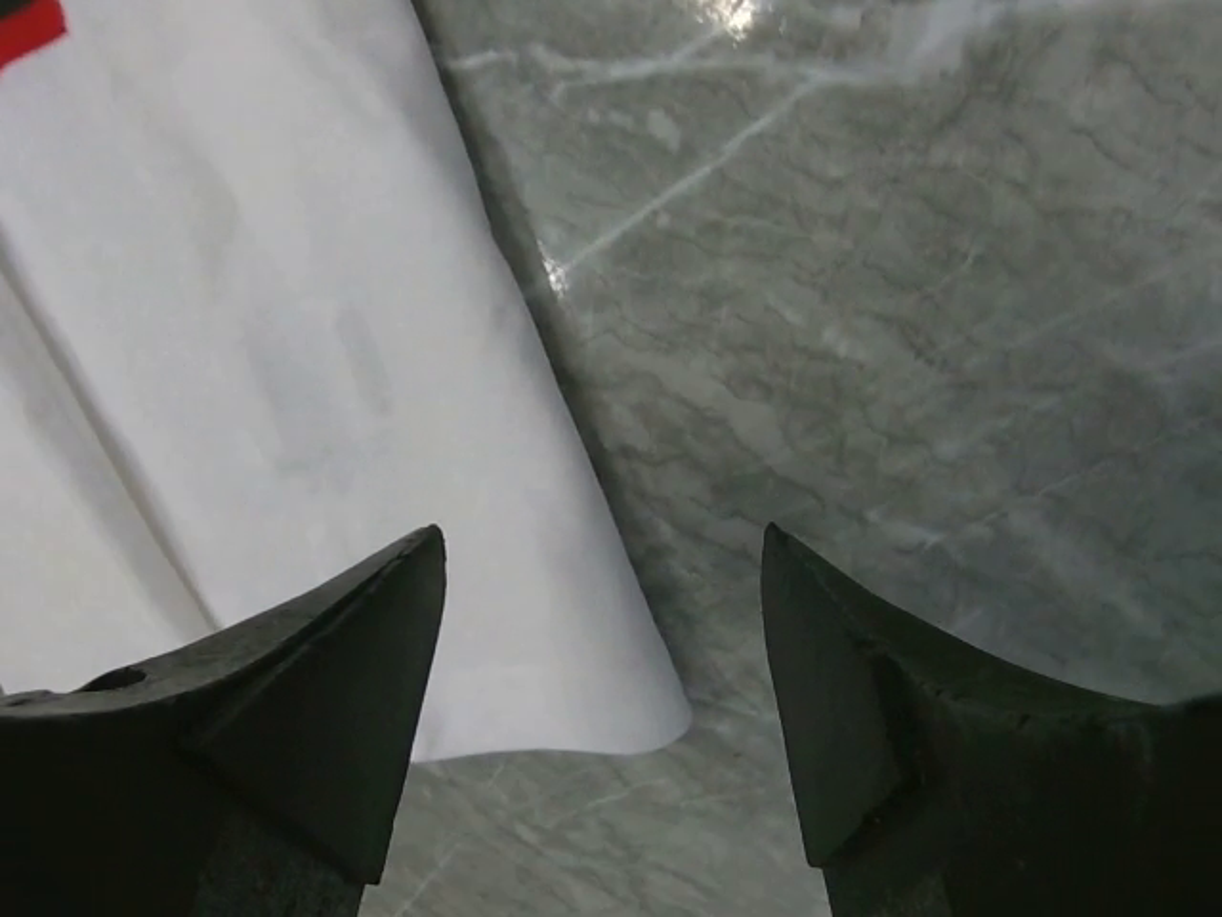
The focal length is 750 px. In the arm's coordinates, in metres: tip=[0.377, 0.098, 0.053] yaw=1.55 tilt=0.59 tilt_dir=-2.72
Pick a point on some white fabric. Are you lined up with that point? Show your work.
White fabric: at (273, 363)
Where the gripper would land: (652, 473)
Offset right in the picture ~ -0.104 m
Offset up in the picture ~ 0.022 m
Picture right, in the arm's axes = (cos(yaw), sin(yaw)) = (cos(1.55), sin(1.55)) = (0.021, 1.000)
Picture up, in the arm's axes = (-sin(yaw), cos(yaw)) = (-1.000, 0.021)
Move = offset right * picture right + offset up * picture up = -0.104 * (0.021, 1.000) + 0.022 * (-1.000, 0.021) = (-0.024, -0.104) m
Goal = tip + move = (0.377, 0.098) + (-0.024, -0.104) = (0.353, -0.006) m
Length of the move = sqrt((-0.024)**2 + (-0.104)**2) = 0.107 m
Lined up (within 0.02 m)? 0.107 >= 0.02, so no
